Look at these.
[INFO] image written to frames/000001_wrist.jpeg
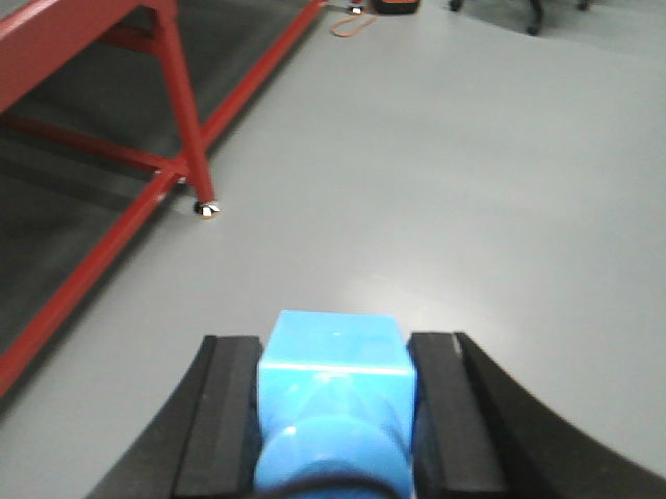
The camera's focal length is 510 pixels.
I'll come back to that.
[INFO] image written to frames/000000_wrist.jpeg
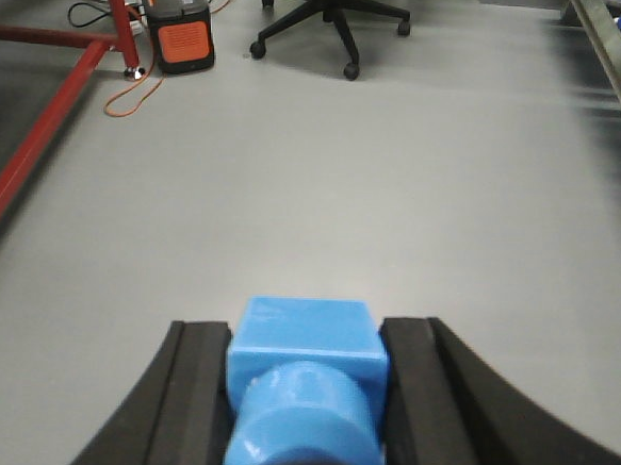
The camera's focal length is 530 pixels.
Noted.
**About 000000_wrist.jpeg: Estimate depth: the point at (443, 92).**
1901 mm

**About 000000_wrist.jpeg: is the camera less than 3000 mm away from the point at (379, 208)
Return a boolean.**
true

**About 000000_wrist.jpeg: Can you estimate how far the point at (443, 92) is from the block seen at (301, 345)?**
1932 mm

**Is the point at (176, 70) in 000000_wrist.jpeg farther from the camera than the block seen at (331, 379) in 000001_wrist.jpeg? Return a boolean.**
true

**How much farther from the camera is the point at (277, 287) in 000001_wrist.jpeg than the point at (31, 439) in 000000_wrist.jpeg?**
287 mm

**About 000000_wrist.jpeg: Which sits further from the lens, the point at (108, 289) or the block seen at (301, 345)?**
the point at (108, 289)

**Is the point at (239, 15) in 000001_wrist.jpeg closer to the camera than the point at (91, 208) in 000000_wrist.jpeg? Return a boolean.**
false

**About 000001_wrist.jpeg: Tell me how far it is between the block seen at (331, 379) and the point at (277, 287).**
1330 mm

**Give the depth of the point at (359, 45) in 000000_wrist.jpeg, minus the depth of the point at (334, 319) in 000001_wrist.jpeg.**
1939 mm

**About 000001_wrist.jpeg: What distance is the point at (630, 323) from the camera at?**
1364 mm

